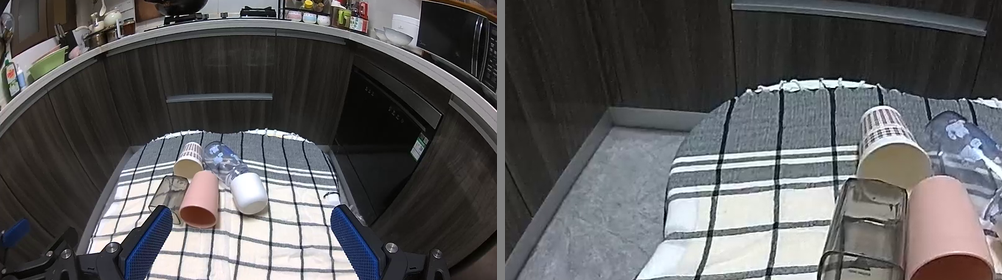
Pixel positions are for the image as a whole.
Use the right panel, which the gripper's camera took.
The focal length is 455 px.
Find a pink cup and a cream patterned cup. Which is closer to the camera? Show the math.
Pink cup: pixel (948, 247), depth ≈ 32.3 cm
Cream patterned cup: pixel (889, 149), depth ≈ 41.3 cm
Compare the depths: 32.3 < 41.3
Closer to the camera: pink cup
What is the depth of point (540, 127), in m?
0.958
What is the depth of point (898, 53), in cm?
99.8
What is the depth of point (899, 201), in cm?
43.8
